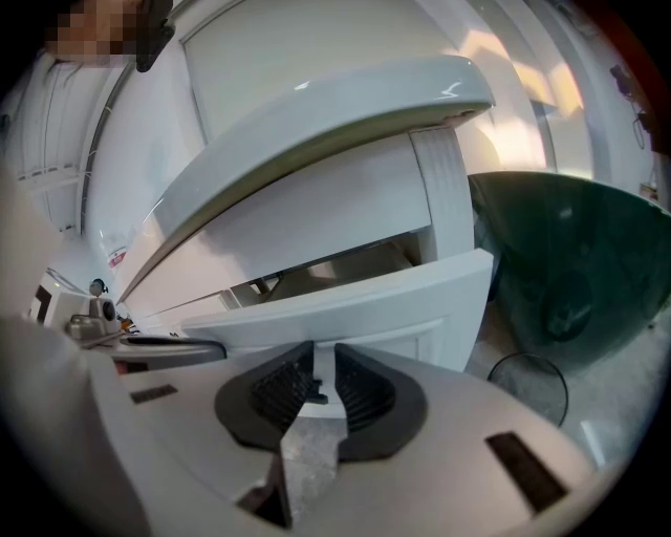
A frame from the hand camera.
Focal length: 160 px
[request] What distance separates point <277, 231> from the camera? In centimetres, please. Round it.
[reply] 16 cm
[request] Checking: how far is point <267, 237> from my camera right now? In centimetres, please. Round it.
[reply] 16 cm
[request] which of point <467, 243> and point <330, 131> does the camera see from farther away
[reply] point <467, 243>
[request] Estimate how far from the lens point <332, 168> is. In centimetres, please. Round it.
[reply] 13 cm
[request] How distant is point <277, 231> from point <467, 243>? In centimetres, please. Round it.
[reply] 20 cm
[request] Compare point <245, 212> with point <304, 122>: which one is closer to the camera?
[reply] point <304, 122>
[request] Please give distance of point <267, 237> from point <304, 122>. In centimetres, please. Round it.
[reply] 11 cm
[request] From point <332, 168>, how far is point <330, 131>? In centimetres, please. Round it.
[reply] 4 cm
